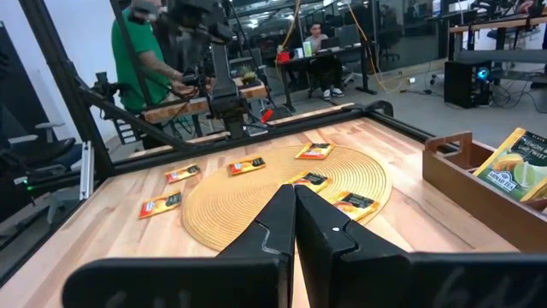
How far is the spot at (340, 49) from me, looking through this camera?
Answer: roughly 142.5 in
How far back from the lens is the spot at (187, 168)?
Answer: roughly 26.9 in
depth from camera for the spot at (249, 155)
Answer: roughly 27.0 in
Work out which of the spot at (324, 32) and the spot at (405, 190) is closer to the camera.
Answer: the spot at (405, 190)
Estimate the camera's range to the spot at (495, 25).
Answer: roughly 104.5 in
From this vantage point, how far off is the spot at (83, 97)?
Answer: roughly 26.3 in
